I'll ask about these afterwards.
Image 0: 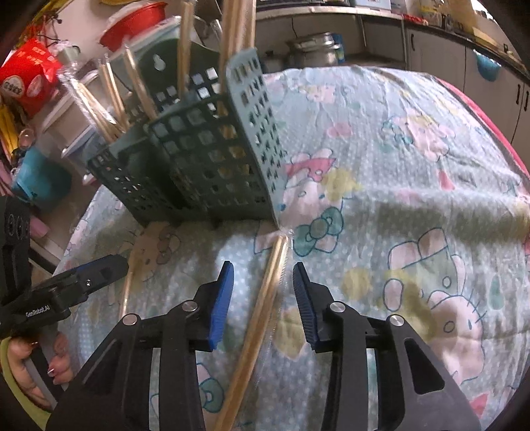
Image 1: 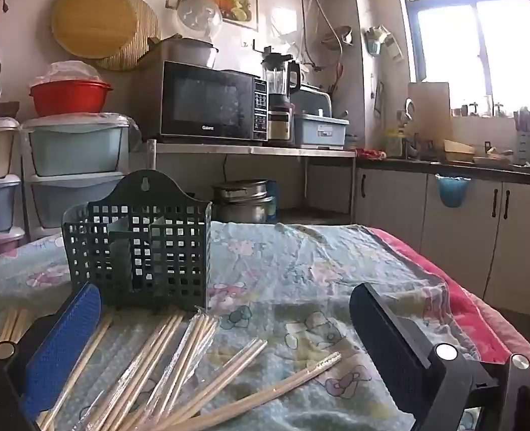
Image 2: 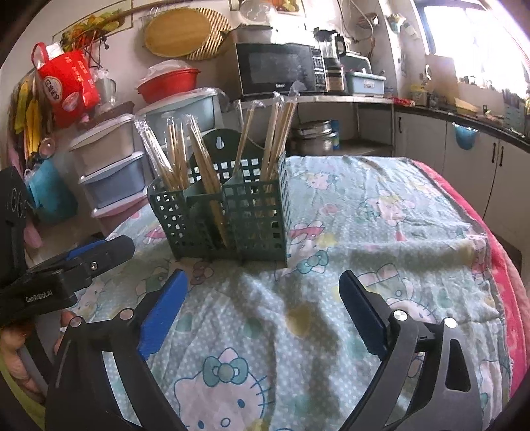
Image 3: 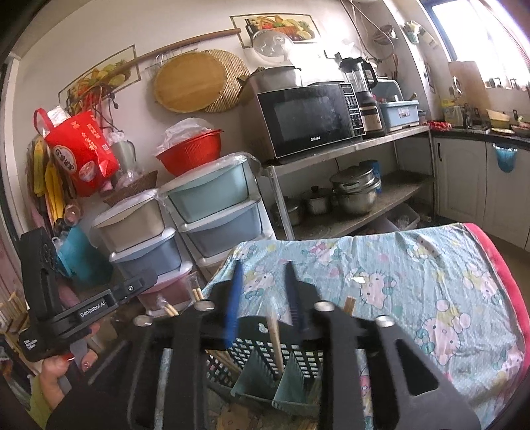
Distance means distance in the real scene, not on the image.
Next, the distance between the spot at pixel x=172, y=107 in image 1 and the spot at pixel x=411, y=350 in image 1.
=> Estimated: 1010 mm.
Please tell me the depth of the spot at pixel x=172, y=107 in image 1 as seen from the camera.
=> Estimated at 939 mm.
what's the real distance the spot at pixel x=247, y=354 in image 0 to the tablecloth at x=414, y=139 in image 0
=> I get 262 mm.
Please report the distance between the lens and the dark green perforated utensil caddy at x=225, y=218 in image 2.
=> Its depth is about 232 mm.
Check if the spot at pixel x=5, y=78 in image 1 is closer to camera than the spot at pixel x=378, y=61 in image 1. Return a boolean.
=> true
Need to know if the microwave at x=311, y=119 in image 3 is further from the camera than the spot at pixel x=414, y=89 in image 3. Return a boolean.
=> false
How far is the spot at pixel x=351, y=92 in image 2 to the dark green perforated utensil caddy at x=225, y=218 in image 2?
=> Around 1221 mm.
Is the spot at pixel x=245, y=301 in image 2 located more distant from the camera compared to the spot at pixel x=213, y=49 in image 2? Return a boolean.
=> false
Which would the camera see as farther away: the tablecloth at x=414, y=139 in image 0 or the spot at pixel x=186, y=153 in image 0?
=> The tablecloth at x=414, y=139 in image 0 is the farther one.
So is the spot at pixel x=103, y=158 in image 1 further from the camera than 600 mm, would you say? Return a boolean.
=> true
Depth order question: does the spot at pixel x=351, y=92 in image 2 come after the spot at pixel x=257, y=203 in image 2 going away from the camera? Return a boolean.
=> true
